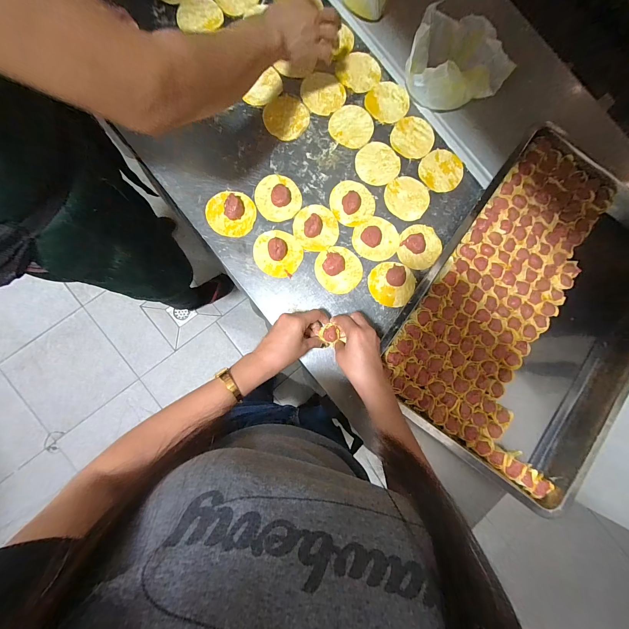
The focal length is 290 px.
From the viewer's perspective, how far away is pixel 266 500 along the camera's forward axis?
177mm

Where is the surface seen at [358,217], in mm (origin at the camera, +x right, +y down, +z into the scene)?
(80, -177, 532)

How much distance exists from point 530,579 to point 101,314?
7.791 ft

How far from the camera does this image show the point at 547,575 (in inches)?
55.56

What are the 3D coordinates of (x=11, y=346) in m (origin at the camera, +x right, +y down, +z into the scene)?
(-1.216, 0.129, 1.163)

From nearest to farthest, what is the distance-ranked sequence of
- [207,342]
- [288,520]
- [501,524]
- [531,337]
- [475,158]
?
[288,520], [531,337], [475,158], [207,342], [501,524]

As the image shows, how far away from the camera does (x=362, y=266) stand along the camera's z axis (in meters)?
0.52

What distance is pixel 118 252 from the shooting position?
0.53 m

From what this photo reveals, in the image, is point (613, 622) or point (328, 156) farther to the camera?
point (613, 622)

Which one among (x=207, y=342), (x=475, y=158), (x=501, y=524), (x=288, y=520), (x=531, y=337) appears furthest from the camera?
(x=501, y=524)

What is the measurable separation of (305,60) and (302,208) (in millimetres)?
221

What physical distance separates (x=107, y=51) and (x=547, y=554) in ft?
7.36

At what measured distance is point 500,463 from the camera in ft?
1.55

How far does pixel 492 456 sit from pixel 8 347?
166.5 centimetres

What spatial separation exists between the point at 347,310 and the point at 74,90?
41.6 cm

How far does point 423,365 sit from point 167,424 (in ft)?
1.25

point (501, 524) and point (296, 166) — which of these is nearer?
point (296, 166)

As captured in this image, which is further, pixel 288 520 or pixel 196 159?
pixel 196 159

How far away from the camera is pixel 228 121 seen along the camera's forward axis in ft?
1.71

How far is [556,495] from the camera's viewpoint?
1.530 ft

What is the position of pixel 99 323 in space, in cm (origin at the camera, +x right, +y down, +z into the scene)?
(-89.2, 3.9, 120.4)

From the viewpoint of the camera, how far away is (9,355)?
3.826ft

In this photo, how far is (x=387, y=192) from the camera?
543 millimetres
